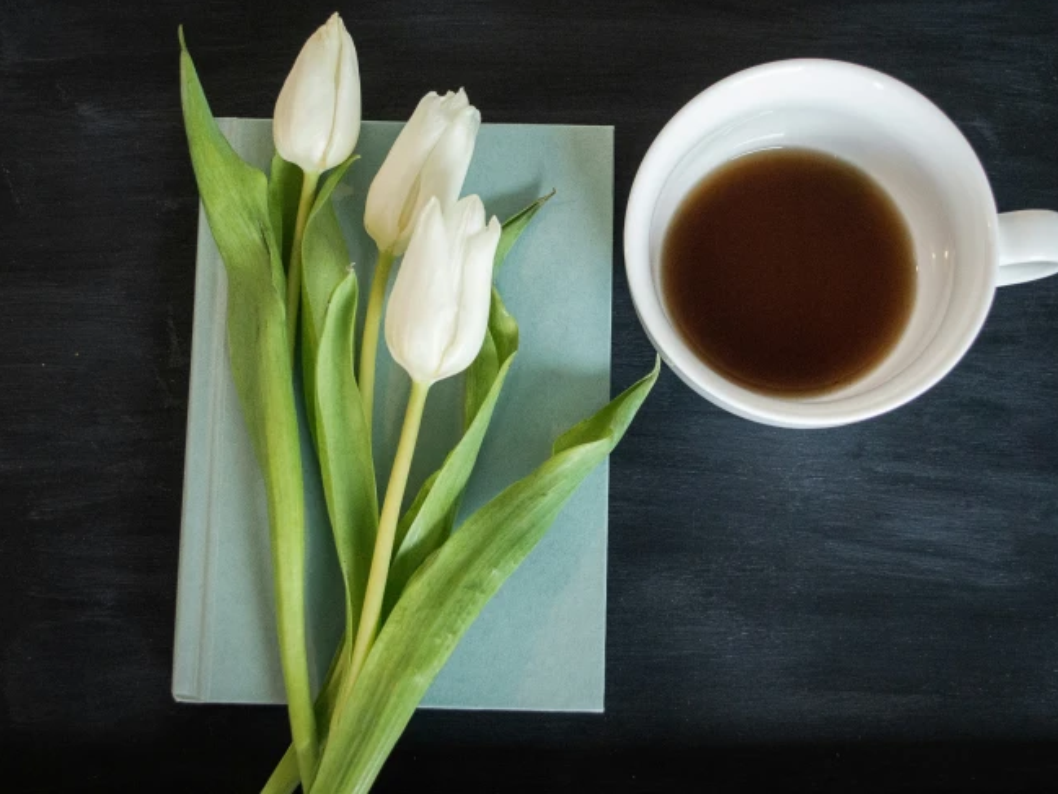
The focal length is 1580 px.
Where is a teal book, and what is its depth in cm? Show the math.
Location: (520, 437)
Opposite edges: (281, 701), (589, 129)
Apparent span = √((589 − 281)² + (701 − 129)²) = 650 px
Physical span ≈ 22.4 cm
Depth = focal length × physical span / apparent span = 1580 × 22.4 / 650 = 54.4 cm
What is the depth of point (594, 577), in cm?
54.3
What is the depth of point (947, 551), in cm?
56.7
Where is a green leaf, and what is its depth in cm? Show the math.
Location: (258, 377)
Opposite edges: (180, 31), (310, 775)
Apparent span = √((310 − 180)² + (775 − 31)²) = 755 px
Physical span ≈ 24.7 cm
Depth = focal length × physical span / apparent span = 1580 × 24.7 / 755 = 51.7 cm
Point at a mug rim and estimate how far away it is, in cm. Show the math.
Location: (656, 307)
Opposite edges: (692, 98), (861, 418)
Apparent span = √((861 − 692)² + (418 − 98)²) = 362 px
Physical span ≈ 11.2 cm
Depth = focal length × physical span / apparent span = 1580 × 11.2 / 362 = 48.9 cm
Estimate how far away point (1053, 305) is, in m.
0.581
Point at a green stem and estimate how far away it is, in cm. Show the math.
Location: (385, 540)
Opposite edges: (333, 723), (421, 383)
Apparent span = √((421 − 333)² + (723 − 383)²) = 351 px
Physical span ≈ 11.3 cm
Depth = focal length × physical span / apparent span = 1580 × 11.3 / 351 = 50.9 cm
